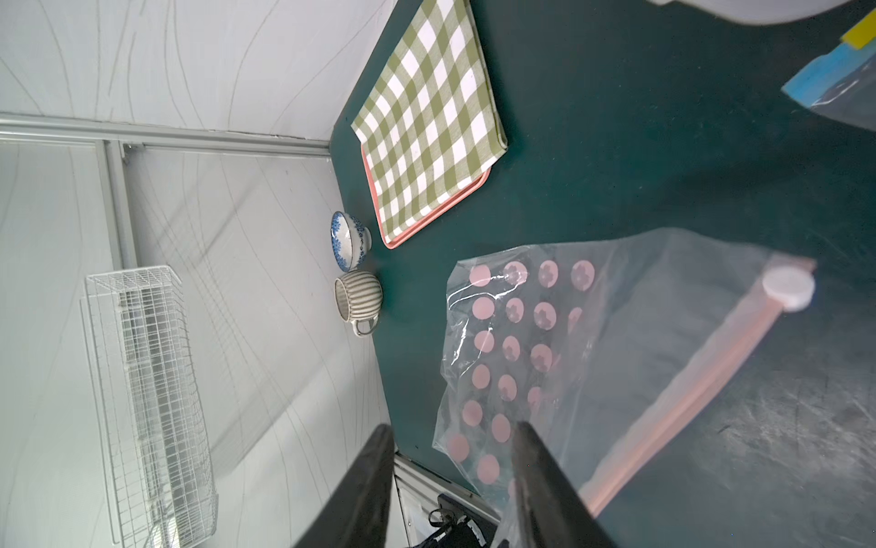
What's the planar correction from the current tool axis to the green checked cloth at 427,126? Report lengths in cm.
Left: 3.2 cm and up: 6.0 cm
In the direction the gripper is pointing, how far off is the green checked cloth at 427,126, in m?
~0.413 m
